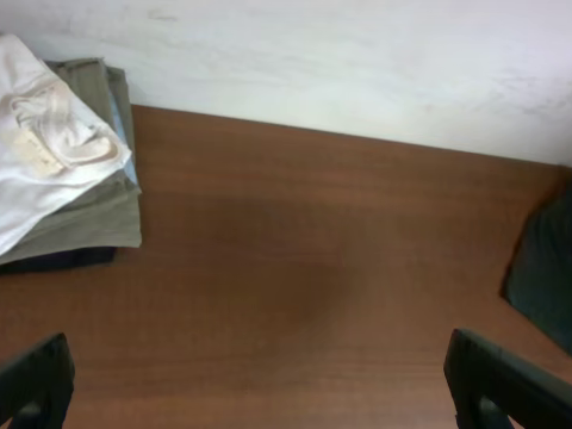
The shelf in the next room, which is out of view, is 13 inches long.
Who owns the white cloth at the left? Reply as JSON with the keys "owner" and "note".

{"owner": null, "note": "The photo can't show who owns it."}

Need to know if point (305, 163) is further from the camera than the spot at (84, 221). Write 1 for yes and 0 for no.

1

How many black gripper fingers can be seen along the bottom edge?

Two black gripper fingers can be seen.

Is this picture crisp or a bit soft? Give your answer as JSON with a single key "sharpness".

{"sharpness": "a bit soft"}

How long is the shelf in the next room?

13 inches

If I'm looking through this camera, how far away is point (184, 179) (centimeters)? Answer in a sentence.

That's 57.6 centimetres.

What distance is the wall at (356, 60) from the camera at (centimeters)? Tell me briefly.

Maybe 56.2 centimetres.

